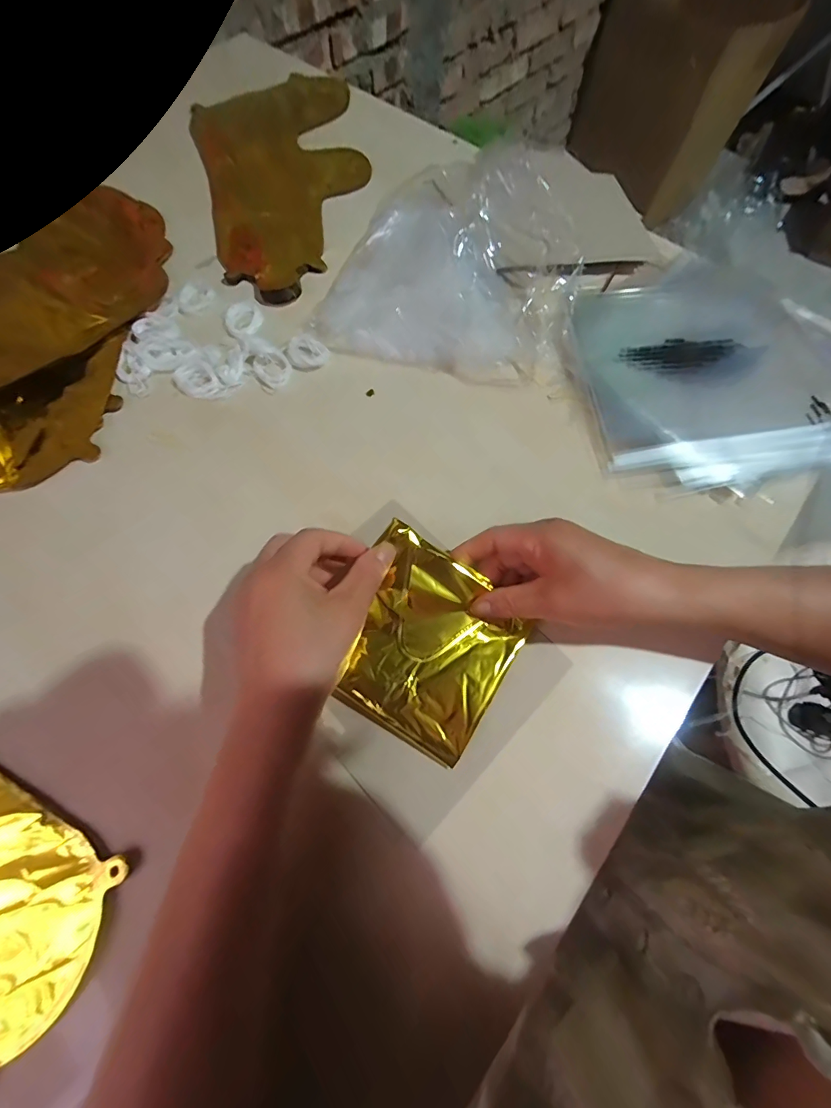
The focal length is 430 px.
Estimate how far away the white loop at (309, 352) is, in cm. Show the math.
Opposite edges: (284, 352), (330, 352)
Physical size ≈ 4.5 cm
Size in the image = 330 − 284 = 46 px
Distance = focal length × physical size ÷ size in the image = 430 × 4.5 ÷ 46 = 42.1 cm
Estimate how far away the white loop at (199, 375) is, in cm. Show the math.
Opposite edges: (189, 359), (218, 398)
Physical size ≈ 4.6 cm
Size in the image = √((218 − 189)² + (398 − 359)²) = 49 px
Distance = focal length × physical size ÷ size in the image = 430 × 4.6 ÷ 49 = 40.4 cm
